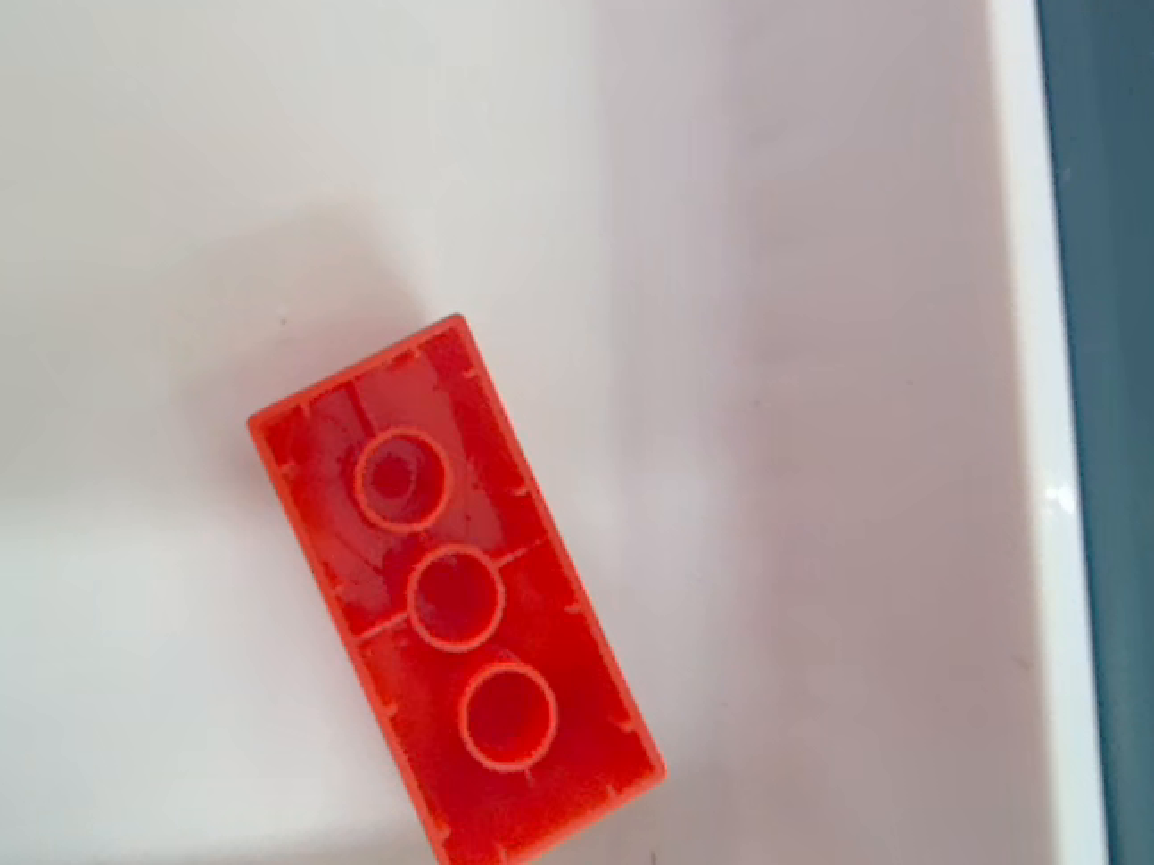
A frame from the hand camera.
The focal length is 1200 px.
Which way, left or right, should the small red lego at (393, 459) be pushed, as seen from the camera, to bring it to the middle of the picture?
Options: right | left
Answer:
right
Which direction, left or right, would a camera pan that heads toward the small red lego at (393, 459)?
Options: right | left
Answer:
left
